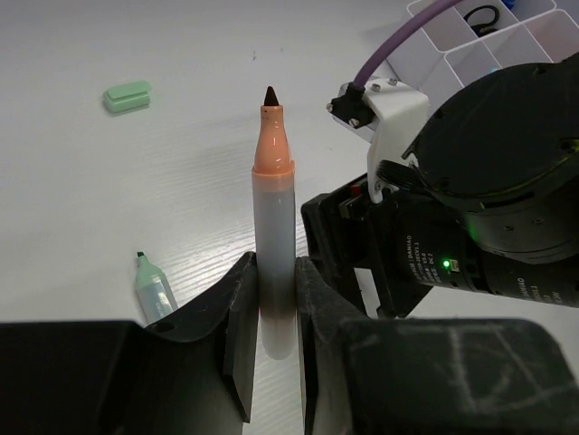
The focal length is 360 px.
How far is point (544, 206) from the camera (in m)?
0.119
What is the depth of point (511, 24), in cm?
44.2
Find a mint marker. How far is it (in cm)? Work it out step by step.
Location: (154, 290)
Edge pixels: (137, 290), (166, 279)
Span in the image = √((166 − 137)² + (290 − 279)²) = 31 px
True span ≈ 2.3 cm
Distance = focal length × true span ÷ span in the image = 360 × 2.3 ÷ 31 = 26.7 cm
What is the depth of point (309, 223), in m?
0.220
